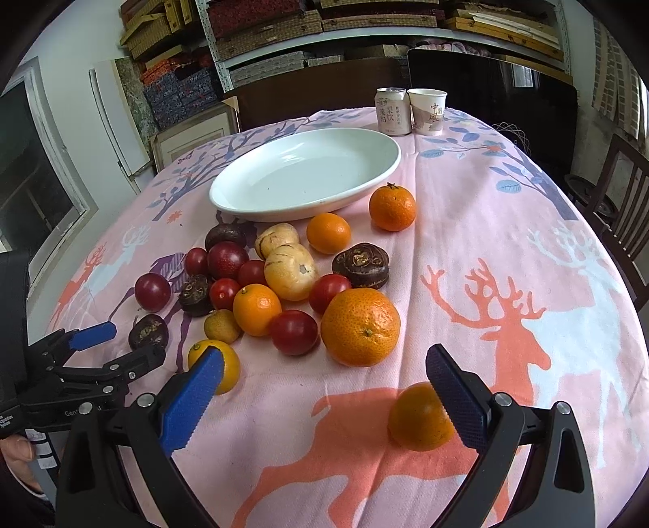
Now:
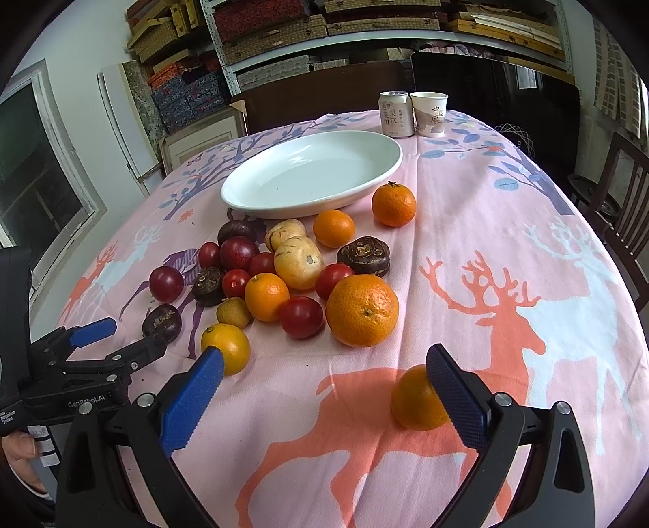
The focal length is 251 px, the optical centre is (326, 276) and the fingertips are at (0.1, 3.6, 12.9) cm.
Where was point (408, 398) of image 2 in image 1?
[409, 418]
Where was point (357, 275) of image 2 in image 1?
[355, 290]
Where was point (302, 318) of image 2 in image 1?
[295, 334]
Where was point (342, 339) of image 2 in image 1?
[338, 359]
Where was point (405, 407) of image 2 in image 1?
[405, 428]
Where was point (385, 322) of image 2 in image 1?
[385, 342]
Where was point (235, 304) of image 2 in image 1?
[223, 317]
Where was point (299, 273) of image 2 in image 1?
[291, 285]
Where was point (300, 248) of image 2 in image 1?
[292, 257]
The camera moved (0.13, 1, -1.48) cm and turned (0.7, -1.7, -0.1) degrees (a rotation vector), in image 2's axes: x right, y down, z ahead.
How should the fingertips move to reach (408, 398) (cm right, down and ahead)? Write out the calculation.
Match in image 1: (409, 418)
Lens distortion: too large to triangulate
Depth by eye ≈ 11.4 cm
Right of the camera ≈ 4.3 cm
Down from the camera ≈ 6.3 cm
From the fingertips = (right, down, depth) − fingertips = (4.3, 6.3, 11.4) − (0.1, 3.6, 12.9) = (4.2, 2.7, -1.5) cm
Would closing now pinch that exact spot? no
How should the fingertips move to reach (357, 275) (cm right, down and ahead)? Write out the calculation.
Match in image 1: (355, 290)
Lens distortion: small
Without the rotation = (355, 290) rotated by (-0.7, 1.7, 0.1) degrees = (363, 293)
Disparity in y = 293 − 275 = 18 px
Pixels from centre = 293 − 276 = 17 px
Depth = (focal length × move down − pixels from centre × move ahead) / disparity = (251 × 1 − 17 × (-1.48)) / 18 = (251 − (-25.16)) / 18 = 276.16 / 18 = 15.3 cm
Right of the camera = (x − centre x) × depth / focal length = (357 − 326) × 15.3 / 251 = 1.9 cm
Down from the camera = (y − centre y) × depth / focal length = (275 − 276) × 15.3 / 251 = -0.1 cm
From the fingertips = (right, down, depth) − fingertips = (1.9, -0.1, 15.3) − (0.1, 3.6, 12.9) = (1.8, -3.7, 2.4) cm
Would closing now pinch that exact spot? no
